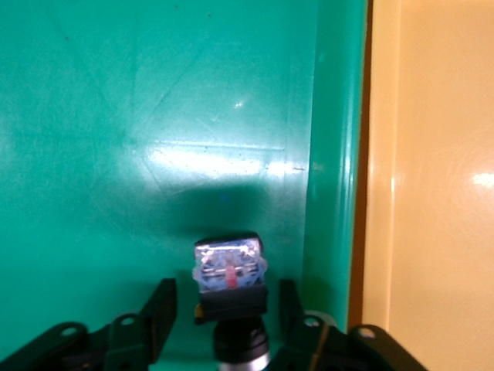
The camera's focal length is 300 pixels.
To aim the arm at the black-bodied button at pixel (229, 273), jog it 0.001 m right and 0.018 m up.
